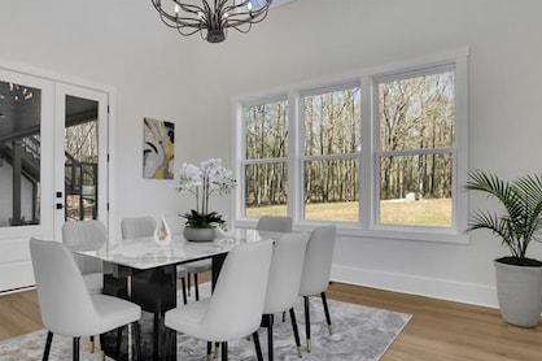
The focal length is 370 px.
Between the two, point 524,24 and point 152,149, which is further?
point 152,149

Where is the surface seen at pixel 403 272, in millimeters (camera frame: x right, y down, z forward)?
(1420, 1013, 4254)

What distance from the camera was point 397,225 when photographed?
442 cm

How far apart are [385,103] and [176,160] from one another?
3.07m

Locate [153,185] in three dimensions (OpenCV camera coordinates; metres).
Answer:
(-1.77, 0.07, 5.28)

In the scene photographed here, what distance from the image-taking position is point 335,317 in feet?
10.7

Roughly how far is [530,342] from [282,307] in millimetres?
2029

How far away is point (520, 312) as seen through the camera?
3.25 m

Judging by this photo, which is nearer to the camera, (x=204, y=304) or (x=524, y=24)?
(x=204, y=304)

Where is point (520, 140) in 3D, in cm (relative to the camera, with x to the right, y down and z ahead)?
(227, -36, 382)

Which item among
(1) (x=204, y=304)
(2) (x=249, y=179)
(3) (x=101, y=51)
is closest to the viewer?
(1) (x=204, y=304)

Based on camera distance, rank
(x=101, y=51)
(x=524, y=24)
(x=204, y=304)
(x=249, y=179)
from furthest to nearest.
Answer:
1. (x=249, y=179)
2. (x=101, y=51)
3. (x=524, y=24)
4. (x=204, y=304)

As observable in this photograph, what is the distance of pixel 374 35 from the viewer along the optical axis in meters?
4.53

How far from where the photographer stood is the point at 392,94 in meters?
4.52

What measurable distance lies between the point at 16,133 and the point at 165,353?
3181 mm

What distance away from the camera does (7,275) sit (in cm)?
354

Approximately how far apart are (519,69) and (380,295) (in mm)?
2520

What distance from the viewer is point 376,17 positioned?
14.8 feet

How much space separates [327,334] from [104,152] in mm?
3505

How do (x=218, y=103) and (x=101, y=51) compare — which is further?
(x=218, y=103)

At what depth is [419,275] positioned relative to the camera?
4.16 meters

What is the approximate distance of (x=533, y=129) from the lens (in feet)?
12.4

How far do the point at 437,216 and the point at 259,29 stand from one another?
335 cm
